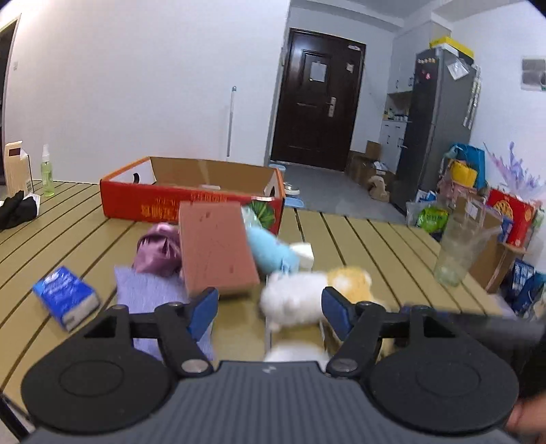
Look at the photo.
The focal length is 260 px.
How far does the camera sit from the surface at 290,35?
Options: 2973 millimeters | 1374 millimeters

2973 millimeters

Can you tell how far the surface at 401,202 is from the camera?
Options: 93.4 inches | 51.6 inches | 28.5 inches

93.4 inches

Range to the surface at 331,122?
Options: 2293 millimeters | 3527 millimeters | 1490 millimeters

3527 millimeters

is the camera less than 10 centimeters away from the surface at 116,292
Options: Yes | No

No

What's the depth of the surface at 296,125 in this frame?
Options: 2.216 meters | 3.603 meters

3.603 meters

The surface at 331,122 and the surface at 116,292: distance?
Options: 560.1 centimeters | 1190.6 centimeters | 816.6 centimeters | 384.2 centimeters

384.2 centimeters

